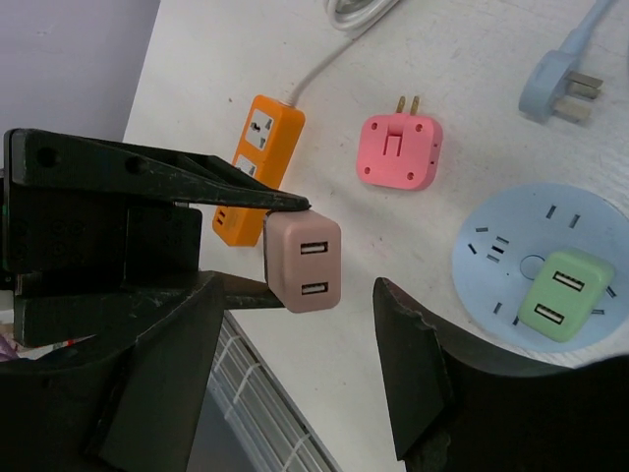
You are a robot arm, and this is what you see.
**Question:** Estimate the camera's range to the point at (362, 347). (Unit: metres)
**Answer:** 0.345 m

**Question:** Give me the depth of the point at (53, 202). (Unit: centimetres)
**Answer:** 16.7 cm

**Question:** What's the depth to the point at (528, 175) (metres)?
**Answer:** 0.253 m

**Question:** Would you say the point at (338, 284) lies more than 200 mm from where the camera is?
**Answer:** no

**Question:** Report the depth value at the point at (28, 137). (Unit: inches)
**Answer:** 5.8 in

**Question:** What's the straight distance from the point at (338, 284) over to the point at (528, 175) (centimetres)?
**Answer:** 16.8 cm

